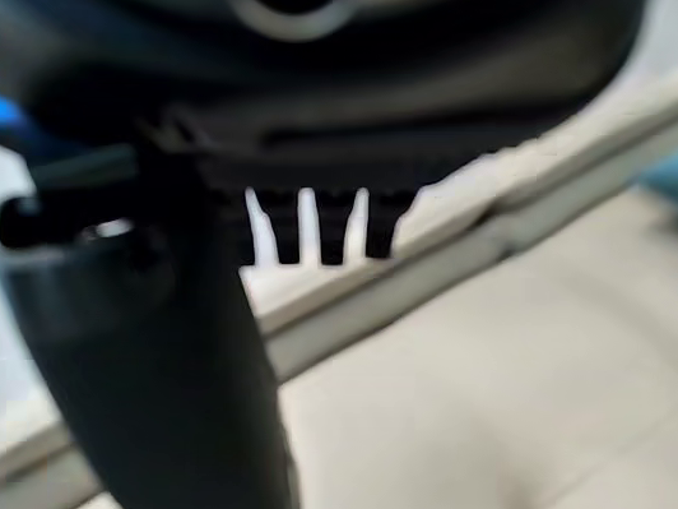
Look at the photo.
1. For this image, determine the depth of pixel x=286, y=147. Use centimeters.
6 centimeters, roughly.
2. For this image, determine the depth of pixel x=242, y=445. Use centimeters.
8 centimeters, roughly.
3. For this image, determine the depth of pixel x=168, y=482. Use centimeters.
7 centimeters, roughly.
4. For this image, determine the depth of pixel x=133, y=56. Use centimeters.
5 centimeters, roughly.
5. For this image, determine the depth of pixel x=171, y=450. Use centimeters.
7 centimeters, roughly.
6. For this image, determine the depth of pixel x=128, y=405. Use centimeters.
6 centimeters, roughly.
